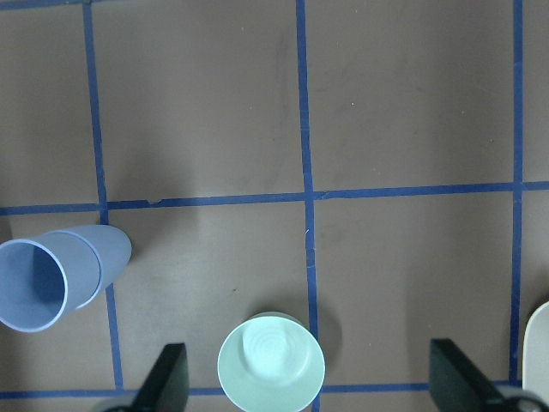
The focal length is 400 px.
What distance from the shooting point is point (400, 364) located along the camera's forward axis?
1.575ft

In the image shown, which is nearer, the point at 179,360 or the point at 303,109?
the point at 179,360

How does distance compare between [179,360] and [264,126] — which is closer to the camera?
[179,360]

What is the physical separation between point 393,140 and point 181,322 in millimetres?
331

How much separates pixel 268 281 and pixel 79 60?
337mm

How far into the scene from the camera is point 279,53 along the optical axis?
446 mm

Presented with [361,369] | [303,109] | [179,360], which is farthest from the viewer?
[361,369]

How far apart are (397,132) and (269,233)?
18.5cm

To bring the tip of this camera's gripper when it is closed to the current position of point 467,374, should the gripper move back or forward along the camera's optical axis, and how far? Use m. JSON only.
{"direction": "back", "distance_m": 0.041}

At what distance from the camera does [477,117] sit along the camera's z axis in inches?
17.50

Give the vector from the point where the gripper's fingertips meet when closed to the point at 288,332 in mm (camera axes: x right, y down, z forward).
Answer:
(3, 94, 319)

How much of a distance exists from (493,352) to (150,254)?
1.397ft

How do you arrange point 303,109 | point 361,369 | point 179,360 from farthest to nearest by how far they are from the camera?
point 361,369, point 303,109, point 179,360

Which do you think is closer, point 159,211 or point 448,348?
point 448,348

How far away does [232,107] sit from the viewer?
1.493 ft

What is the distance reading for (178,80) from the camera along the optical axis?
45.5cm

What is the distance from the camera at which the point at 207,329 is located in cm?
48.6

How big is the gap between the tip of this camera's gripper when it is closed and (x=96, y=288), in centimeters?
28.2

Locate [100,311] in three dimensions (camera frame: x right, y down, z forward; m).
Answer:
(-0.216, 0.129, 0.490)

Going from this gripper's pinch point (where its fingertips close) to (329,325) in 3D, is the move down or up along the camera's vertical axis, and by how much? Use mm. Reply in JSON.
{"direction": "down", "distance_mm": 86}

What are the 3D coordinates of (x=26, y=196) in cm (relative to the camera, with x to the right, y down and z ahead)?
(-30.1, -1.1, 47.8)

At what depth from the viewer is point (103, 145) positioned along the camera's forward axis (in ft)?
1.533

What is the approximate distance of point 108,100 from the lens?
0.461 meters

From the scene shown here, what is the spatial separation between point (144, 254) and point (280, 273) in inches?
6.51

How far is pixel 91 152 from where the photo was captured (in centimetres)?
46.9

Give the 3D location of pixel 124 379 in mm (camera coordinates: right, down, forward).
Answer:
(-190, 218, 499)

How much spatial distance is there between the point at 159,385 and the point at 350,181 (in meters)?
0.372
